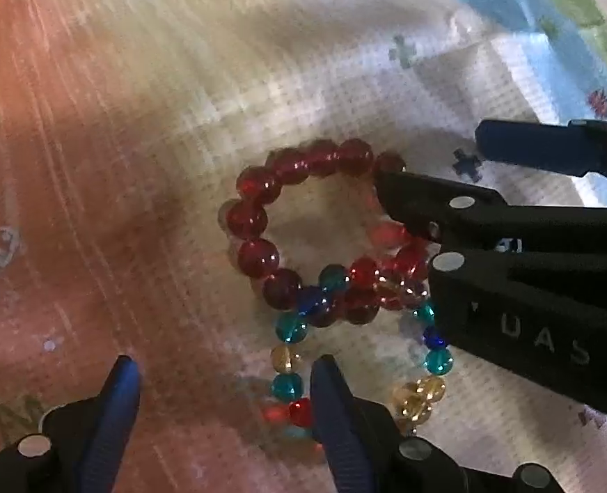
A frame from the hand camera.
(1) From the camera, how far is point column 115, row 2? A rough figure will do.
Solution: I'd say 16 centimeters.
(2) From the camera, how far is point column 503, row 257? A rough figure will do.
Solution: I'd say 8 centimeters.
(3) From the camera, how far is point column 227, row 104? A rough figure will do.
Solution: I'd say 15 centimeters.
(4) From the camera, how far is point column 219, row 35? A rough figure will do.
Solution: I'd say 16 centimeters.
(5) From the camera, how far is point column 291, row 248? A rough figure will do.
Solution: I'd say 14 centimeters.
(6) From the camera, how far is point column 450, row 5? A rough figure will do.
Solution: I'd say 20 centimeters.
